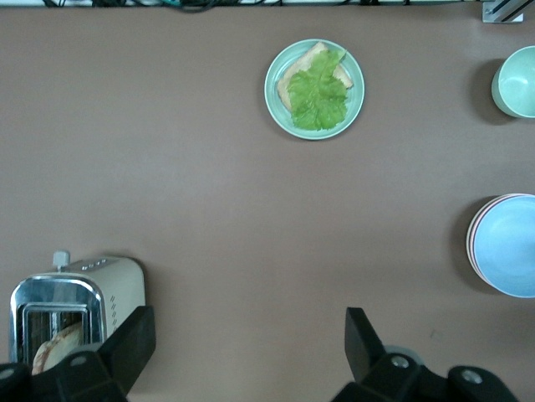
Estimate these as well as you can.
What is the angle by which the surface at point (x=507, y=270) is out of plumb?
76°.

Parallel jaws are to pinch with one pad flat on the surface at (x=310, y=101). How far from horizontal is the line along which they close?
69°.

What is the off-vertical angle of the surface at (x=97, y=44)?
90°.

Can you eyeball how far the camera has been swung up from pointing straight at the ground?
1°.

